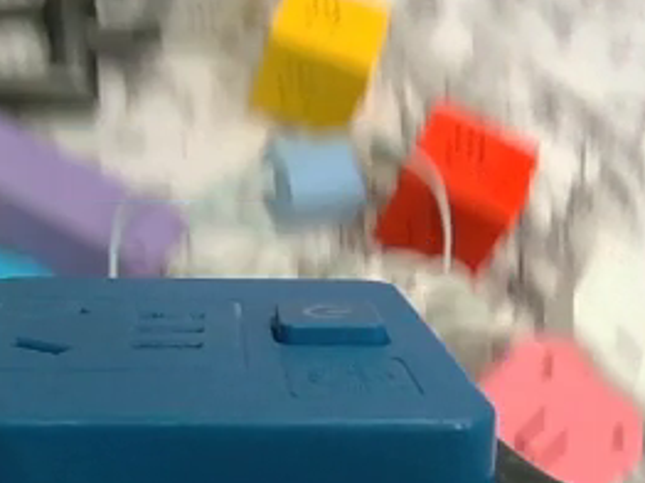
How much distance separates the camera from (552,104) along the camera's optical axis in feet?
2.051

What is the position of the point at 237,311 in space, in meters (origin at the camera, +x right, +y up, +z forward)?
(-0.010, -0.009, 0.117)

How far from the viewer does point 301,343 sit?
0.346 feet

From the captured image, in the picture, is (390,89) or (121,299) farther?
(390,89)

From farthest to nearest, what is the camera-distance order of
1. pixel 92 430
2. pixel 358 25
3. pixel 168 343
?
1. pixel 358 25
2. pixel 168 343
3. pixel 92 430

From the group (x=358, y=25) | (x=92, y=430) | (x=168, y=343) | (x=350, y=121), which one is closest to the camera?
(x=92, y=430)

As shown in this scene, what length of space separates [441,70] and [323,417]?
0.551 meters

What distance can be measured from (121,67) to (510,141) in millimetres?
216

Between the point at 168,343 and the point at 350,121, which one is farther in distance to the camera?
the point at 350,121

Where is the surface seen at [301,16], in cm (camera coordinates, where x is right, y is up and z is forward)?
(-1.2, 11.8, 51.5)

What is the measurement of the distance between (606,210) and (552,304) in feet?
0.290

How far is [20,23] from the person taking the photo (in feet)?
1.763

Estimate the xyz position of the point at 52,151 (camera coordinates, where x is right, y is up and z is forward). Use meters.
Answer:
(-0.124, 0.041, 0.437)

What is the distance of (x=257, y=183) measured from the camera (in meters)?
0.515

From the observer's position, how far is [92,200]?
1.384 ft

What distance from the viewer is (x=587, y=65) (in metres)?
0.660

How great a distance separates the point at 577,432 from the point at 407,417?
1.056ft

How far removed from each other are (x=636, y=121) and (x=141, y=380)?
594 mm

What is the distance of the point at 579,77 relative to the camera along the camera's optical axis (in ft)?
2.132

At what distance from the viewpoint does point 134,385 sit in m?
0.090

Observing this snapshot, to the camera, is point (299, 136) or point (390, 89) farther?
point (390, 89)

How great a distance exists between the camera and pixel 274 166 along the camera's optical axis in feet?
1.631

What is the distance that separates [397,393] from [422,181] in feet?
1.259
